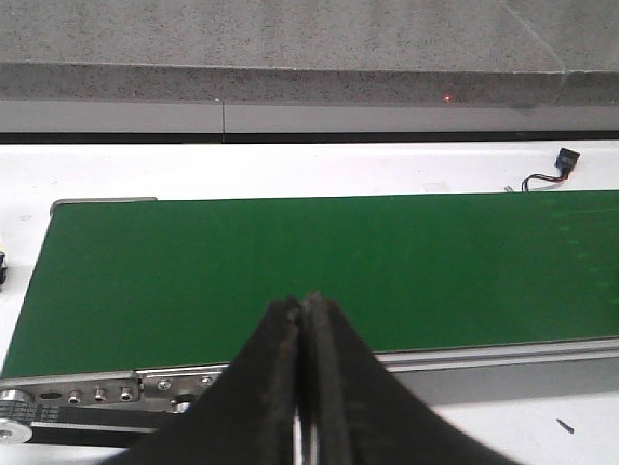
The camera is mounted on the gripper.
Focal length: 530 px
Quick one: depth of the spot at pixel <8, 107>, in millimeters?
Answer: 539mm
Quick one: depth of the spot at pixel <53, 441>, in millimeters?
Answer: 312mm
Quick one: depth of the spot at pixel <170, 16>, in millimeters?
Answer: 601mm
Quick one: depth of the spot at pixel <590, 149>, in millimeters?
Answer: 645mm
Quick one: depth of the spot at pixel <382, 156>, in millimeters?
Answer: 605mm
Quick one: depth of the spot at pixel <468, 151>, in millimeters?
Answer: 624mm
